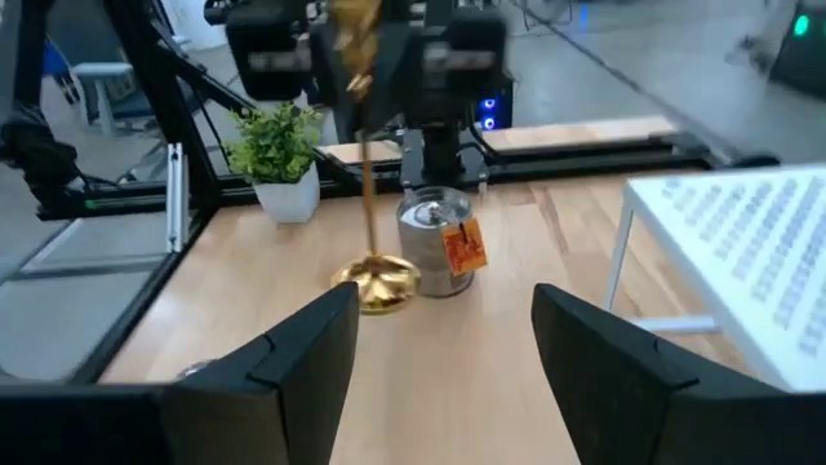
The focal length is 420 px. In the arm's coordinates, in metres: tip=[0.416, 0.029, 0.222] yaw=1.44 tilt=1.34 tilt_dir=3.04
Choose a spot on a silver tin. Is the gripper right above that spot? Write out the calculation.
Silver tin: at (439, 243)
Going straight down, the gripper lands: below the picture
Gap right in the picture ≈ -0.003 m
Gap up in the picture ≈ 0.241 m
Picture right, in the arm's axes = (cos(yaw), sin(yaw)) = (cos(1.44), sin(1.44)) = (0.130, 0.991)
Picture up, in the arm's axes = (-sin(yaw), cos(yaw)) = (-0.991, 0.130)
Move = gap right × picture right + gap up × picture up = -0.003 × (0.130, 0.991) + 0.241 × (-0.991, 0.130) = (-0.239, 0.028) m
Goal = tip + move = (0.416, 0.029) + (-0.239, 0.028) = (0.177, 0.057) m
Distance to move = √((-0.239)² + 0.028²) = 0.241 m
Lined up (within 0.02 m)? 0.241 ≥ 0.02, so no
